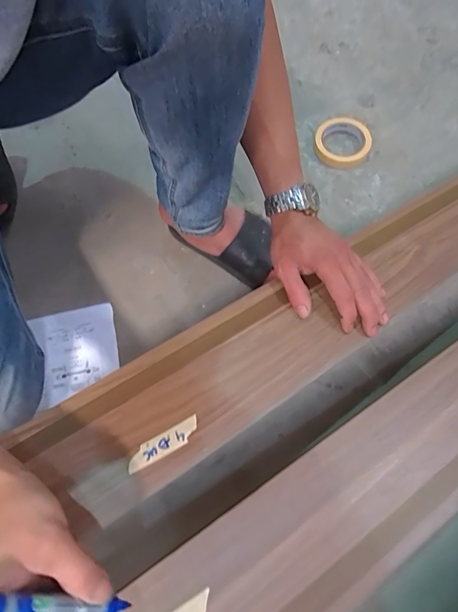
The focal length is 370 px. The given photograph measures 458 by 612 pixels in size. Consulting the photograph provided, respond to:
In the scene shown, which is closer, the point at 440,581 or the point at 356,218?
the point at 440,581

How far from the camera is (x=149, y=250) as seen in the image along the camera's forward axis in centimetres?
65.5

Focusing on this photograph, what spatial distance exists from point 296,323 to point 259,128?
0.744ft

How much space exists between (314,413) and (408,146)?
0.55 meters

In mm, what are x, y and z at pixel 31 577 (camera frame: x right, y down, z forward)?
(-136, 187, 256)

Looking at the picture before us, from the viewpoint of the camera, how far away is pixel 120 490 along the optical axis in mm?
352

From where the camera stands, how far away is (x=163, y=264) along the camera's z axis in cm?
64.6

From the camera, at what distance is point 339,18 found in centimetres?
86.6

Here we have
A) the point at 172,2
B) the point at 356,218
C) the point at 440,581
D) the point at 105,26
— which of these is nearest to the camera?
the point at 172,2

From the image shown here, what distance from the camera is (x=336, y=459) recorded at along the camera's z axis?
0.39 meters

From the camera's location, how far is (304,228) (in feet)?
1.42

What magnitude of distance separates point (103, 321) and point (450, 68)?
916 mm

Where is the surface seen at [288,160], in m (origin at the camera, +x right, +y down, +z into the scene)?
(0.070, -0.171, 0.437)

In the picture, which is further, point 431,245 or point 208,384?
point 431,245

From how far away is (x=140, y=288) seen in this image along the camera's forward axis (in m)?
0.63

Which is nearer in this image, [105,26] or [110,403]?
[105,26]

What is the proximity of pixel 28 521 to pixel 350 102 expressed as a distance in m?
0.87

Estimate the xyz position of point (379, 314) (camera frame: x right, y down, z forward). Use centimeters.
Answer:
(17.4, 1.0, 42.9)

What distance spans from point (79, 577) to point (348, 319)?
33.9 centimetres

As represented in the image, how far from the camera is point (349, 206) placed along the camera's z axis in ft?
2.25

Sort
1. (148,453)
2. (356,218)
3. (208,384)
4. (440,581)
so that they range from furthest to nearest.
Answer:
1. (356,218)
2. (440,581)
3. (208,384)
4. (148,453)

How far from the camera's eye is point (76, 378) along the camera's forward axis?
0.57m

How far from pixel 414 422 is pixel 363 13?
0.94 m
